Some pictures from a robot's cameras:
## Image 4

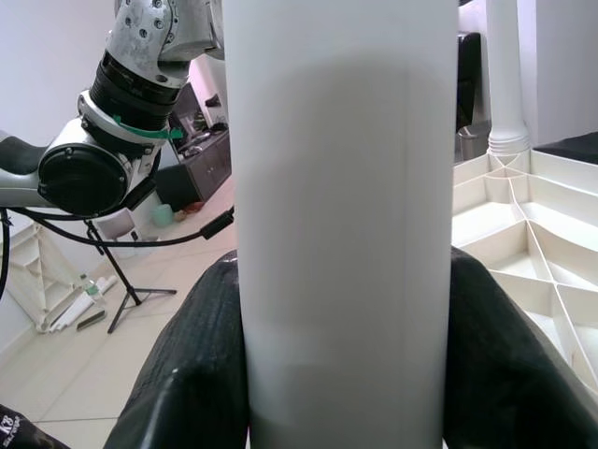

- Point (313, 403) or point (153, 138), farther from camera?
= point (153, 138)
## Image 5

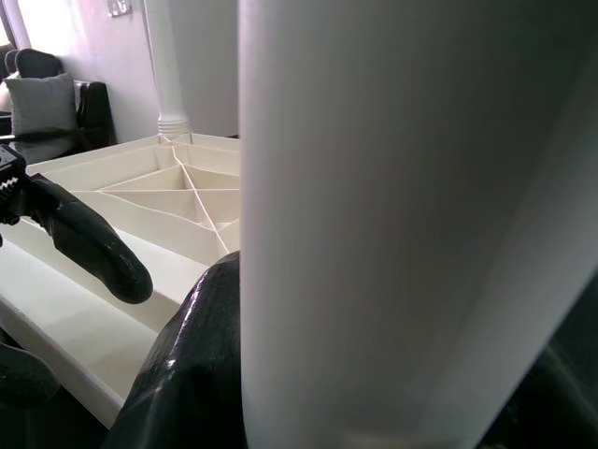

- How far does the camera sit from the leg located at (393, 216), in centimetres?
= 4.7
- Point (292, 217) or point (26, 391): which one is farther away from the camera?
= point (26, 391)
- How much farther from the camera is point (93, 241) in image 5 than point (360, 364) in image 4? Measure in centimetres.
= 12.4
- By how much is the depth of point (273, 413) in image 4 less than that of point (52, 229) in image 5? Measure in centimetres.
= 13.1
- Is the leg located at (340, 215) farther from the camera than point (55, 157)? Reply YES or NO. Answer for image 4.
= NO
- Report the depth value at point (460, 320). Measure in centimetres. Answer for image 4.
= 6.2
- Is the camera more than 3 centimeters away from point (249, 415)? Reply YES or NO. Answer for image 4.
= YES
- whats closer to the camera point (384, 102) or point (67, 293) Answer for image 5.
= point (384, 102)
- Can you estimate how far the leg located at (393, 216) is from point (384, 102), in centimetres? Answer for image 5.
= 1.4
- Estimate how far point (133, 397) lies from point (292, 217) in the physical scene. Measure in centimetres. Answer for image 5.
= 3.6
